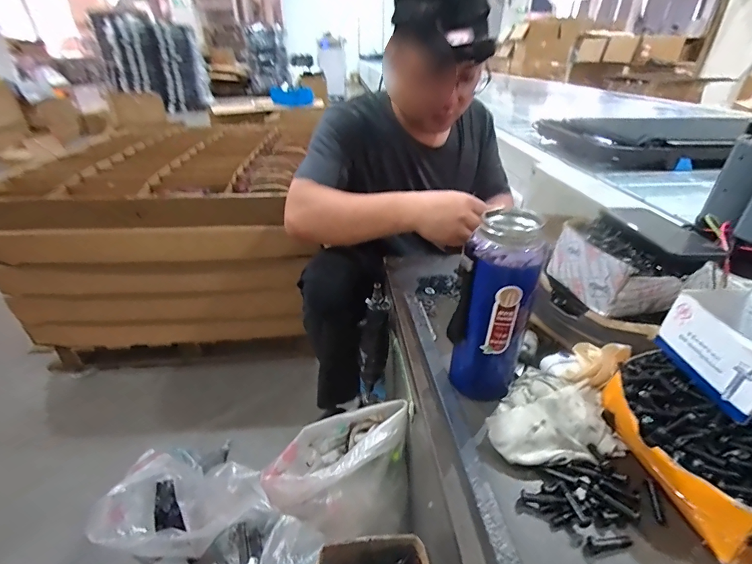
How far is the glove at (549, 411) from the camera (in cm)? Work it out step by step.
Edges: (491, 444), (624, 444)
Real size ≈ 14.8 cm
Apparent size = 624 - 491 = 133 px
Focal length ≈ 380 px
Distance from the camera = focal length * real size / apparent size = 380 * 14.8 / 133 = 42.3 cm
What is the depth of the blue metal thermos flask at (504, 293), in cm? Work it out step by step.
Edges: (519, 208), (465, 397)
Real size ≈ 22.5 cm
Apparent size = sqrt((519 - 465)^2 + (397 - 208)^2) = 197 px
Distance from the camera = focal length * real size / apparent size = 380 * 22.5 / 197 = 43.4 cm
